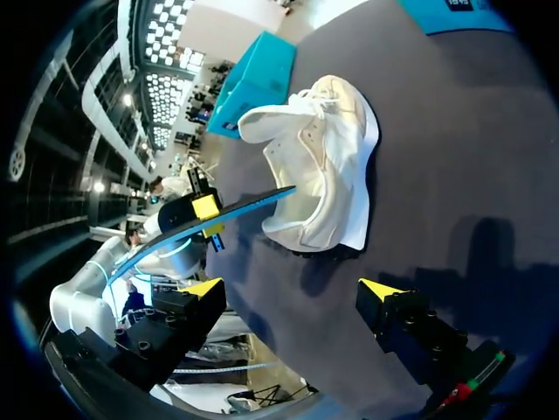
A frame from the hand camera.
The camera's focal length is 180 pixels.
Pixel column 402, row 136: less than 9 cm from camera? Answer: no
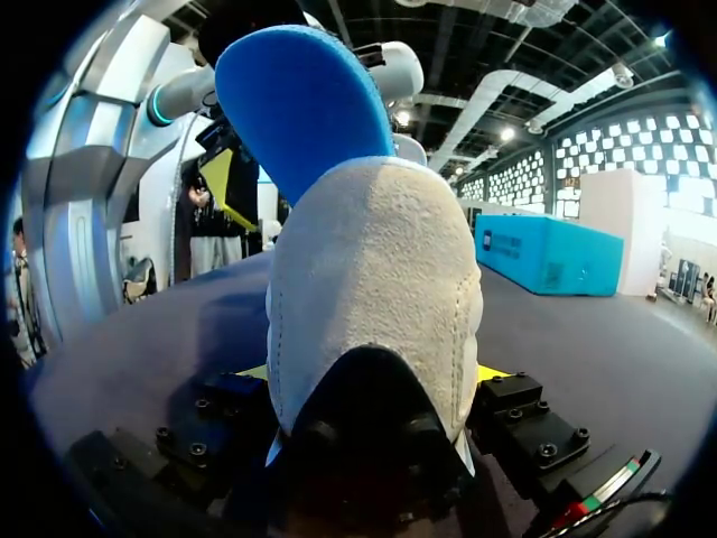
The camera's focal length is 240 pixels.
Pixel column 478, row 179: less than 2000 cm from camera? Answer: yes
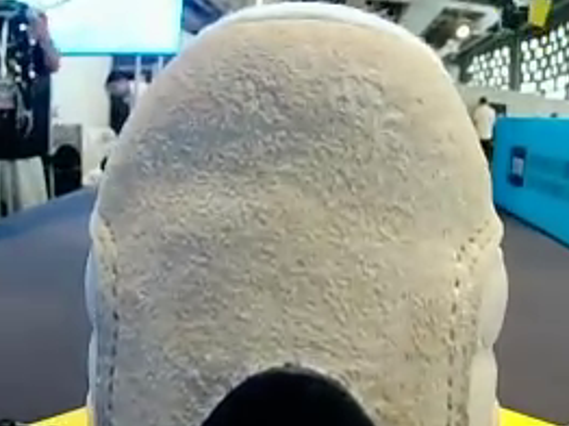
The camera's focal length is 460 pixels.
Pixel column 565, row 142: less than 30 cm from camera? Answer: no
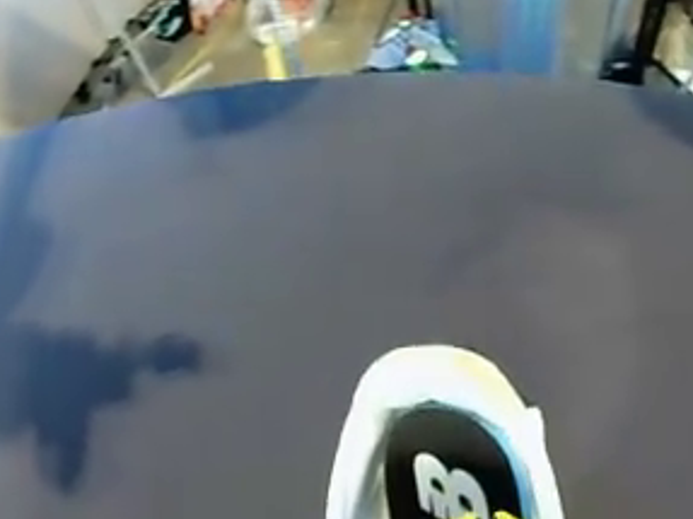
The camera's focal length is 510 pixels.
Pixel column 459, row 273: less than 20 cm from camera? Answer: no
